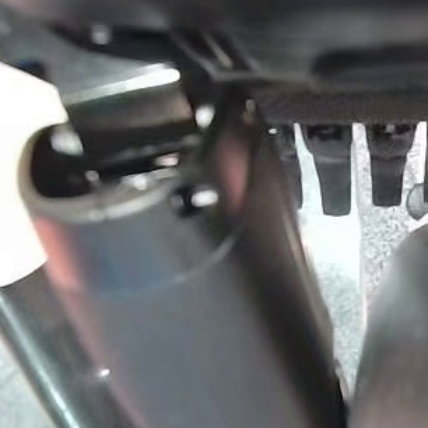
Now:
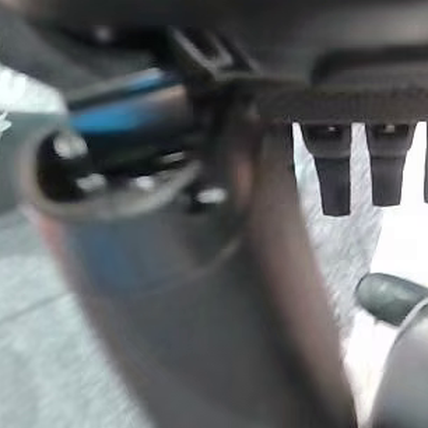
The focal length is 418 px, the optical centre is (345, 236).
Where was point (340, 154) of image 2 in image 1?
on the gripper
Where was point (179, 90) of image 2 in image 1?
moved
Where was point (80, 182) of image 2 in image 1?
on the gripper
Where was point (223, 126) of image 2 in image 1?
on the gripper
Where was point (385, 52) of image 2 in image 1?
on the gripper
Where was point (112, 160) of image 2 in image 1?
on the gripper
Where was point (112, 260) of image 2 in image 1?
on the gripper
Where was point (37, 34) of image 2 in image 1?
on the gripper
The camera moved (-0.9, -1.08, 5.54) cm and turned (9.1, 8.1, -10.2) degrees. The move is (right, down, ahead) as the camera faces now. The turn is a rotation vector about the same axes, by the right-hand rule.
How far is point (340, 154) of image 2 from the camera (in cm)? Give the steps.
In image 1: it moves with the camera, so can't triangulate
Estimated depth ≈ 12.0 cm
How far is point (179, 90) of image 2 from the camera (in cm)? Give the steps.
In image 1: it moved, so can't triangulate
Estimated depth ≈ 5.7 cm
